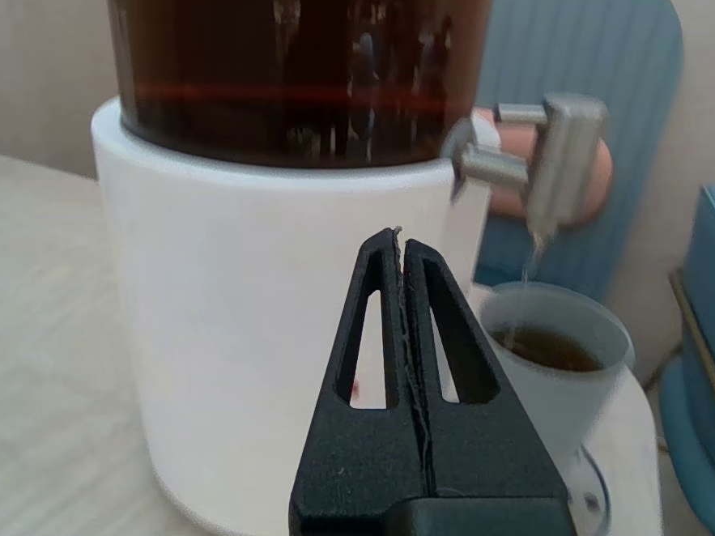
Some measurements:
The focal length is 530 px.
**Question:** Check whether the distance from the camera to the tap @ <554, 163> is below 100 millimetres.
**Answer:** No

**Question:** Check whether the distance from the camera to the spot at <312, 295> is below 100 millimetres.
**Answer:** No

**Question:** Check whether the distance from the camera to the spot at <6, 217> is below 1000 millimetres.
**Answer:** Yes

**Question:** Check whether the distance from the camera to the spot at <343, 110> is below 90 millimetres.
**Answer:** No

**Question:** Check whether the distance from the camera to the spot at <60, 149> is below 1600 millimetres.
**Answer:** Yes

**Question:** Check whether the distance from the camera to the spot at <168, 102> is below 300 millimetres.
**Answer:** Yes

